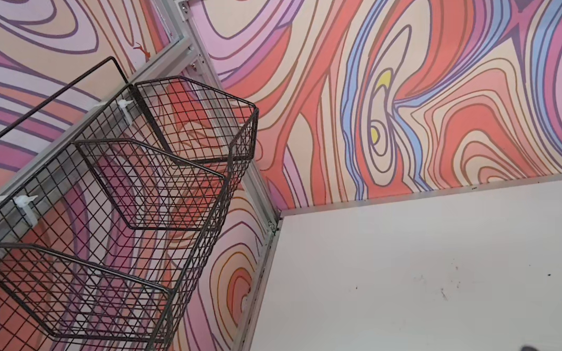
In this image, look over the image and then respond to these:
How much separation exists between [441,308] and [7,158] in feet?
1.789

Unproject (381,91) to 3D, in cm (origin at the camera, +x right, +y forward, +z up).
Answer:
(18.4, 61.5, 14.2)

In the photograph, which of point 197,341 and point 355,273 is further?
point 355,273

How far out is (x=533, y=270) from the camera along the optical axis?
48.9cm

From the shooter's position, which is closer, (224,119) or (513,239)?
(513,239)

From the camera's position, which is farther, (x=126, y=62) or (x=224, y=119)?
(x=224, y=119)

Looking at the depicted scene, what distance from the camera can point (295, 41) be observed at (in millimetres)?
596

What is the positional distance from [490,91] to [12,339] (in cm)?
69.2

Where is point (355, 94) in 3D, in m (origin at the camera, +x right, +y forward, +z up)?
(0.138, 0.629, 0.139)

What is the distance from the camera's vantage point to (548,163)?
616mm

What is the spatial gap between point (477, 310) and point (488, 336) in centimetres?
3.7

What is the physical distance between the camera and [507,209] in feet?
1.922

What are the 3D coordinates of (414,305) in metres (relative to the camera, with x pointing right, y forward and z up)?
(0.209, 0.524, -0.188)

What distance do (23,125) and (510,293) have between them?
622mm

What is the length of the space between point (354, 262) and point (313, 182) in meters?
0.200

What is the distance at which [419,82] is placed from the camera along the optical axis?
1.940 feet

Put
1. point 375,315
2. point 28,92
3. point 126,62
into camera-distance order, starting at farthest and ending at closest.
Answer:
point 375,315 > point 126,62 > point 28,92

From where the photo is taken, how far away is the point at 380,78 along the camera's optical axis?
1.978ft

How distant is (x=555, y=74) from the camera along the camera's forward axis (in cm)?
53.2

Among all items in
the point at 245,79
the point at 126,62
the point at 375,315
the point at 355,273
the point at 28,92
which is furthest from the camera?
the point at 245,79

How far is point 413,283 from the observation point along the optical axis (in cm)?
55.1

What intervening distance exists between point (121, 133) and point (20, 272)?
16.8cm

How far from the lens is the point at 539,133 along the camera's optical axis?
590mm
